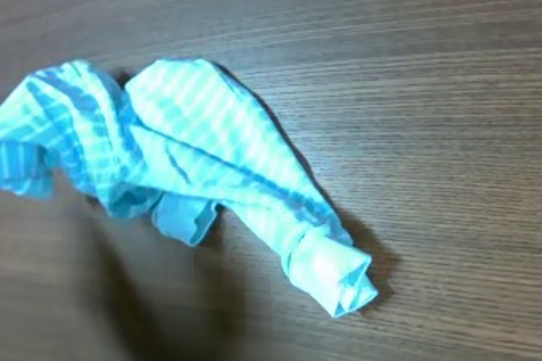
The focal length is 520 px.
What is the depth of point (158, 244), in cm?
35.8
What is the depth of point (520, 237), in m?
0.256
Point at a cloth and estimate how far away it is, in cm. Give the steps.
Pixel: (167, 145)
Opposite edges: (166, 233), (224, 74)
Apparent span = √((224 − 166)² + (233 − 74)²) = 169 px
Actual span ≈ 10.9 cm
Depth = focal length × actual span / apparent span = 520 × 10.9 / 169 = 33.5 cm
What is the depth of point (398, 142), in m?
0.282
